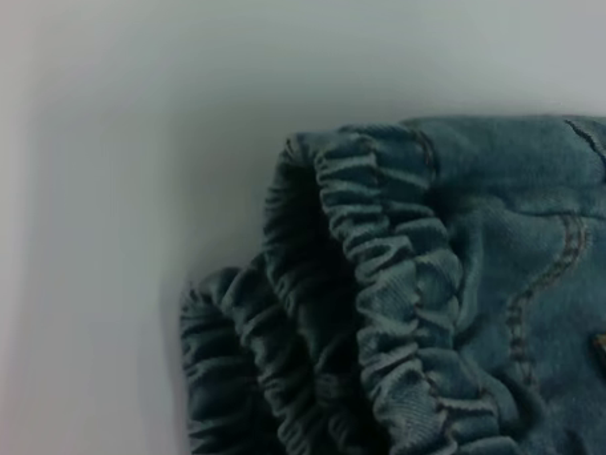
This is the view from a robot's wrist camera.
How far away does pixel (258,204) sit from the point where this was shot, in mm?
224 mm.
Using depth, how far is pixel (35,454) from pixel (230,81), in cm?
11 cm.
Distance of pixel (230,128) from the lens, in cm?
23 cm.
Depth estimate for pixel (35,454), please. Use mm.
169 mm.
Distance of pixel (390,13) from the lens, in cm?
28 cm.
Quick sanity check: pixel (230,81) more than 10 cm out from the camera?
Yes.
